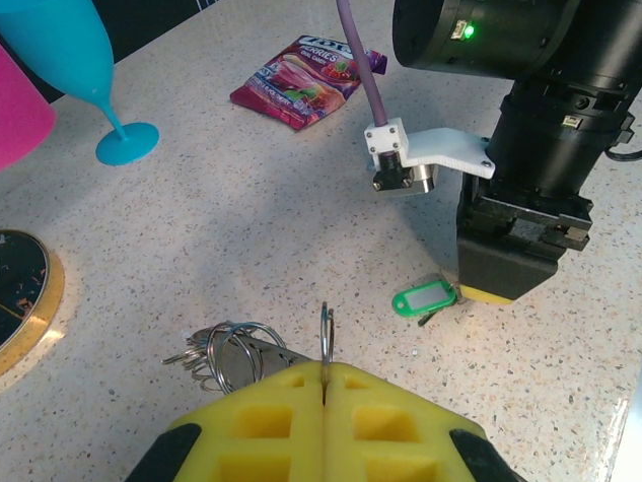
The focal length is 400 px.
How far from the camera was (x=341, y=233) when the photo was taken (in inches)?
13.83

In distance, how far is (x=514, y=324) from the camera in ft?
0.934

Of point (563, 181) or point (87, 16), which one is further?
point (87, 16)

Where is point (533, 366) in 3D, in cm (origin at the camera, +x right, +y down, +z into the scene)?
(14.4, 8.5, 26.5)

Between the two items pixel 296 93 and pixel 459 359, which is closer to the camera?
pixel 459 359

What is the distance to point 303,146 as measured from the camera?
42.6cm

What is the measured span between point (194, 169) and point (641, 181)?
428 mm

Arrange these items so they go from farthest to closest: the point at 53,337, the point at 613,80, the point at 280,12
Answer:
the point at 280,12 > the point at 53,337 > the point at 613,80

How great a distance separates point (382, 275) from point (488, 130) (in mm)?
210

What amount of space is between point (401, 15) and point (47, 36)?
312mm

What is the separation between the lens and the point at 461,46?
0.534ft

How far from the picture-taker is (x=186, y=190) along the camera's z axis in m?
0.405

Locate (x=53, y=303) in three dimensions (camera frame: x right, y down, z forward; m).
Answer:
(-0.226, 0.053, 0.329)

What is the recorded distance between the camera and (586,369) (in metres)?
0.261

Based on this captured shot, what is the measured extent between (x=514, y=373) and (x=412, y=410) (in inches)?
9.19

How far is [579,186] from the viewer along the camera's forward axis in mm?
205

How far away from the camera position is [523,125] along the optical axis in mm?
194

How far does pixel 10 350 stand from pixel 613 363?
436 millimetres

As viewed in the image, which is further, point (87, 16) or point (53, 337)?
point (87, 16)

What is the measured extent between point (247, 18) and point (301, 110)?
0.295 meters

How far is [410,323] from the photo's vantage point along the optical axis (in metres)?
0.295

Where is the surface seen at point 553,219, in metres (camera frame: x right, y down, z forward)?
(0.117, -0.011, 0.198)

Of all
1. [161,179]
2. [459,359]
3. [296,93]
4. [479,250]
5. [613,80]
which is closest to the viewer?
[613,80]
